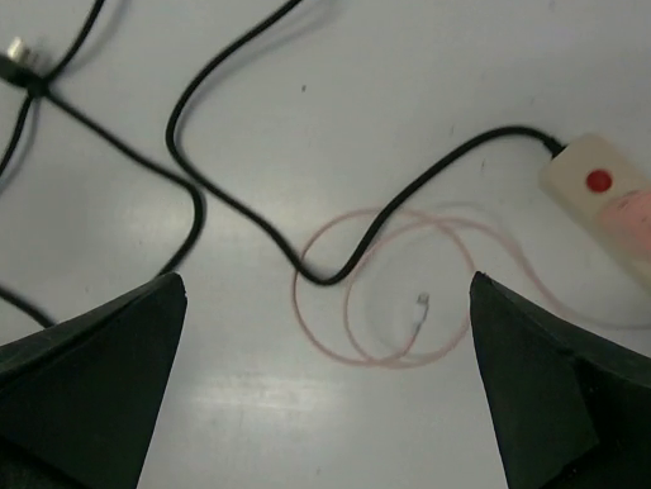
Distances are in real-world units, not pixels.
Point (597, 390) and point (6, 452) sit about 3.5 in from each other.
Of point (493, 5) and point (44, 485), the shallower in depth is point (44, 485).
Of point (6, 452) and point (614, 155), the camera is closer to point (6, 452).
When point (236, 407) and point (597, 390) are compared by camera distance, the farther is point (236, 407).
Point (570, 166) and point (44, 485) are 13.4 in apart.
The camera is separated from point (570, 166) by 13.1 in.
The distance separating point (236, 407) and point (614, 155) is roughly 13.3 in.
